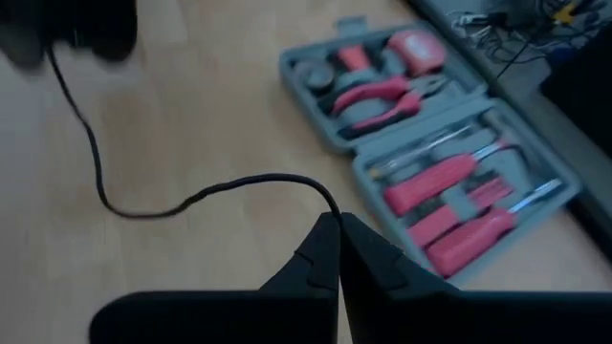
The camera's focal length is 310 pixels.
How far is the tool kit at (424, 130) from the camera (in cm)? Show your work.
Actual span ≈ 26.9 cm
Edges: (342, 19), (509, 244)
Span in pixels = √((509 - 342)² + (244 - 19)²) = 280 px
Depth = focal length × actual span / span in pixels = 310 × 26.9 / 280 = 29.8 cm
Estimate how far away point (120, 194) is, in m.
0.23
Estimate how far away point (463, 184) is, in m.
0.27
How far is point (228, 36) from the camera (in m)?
0.33
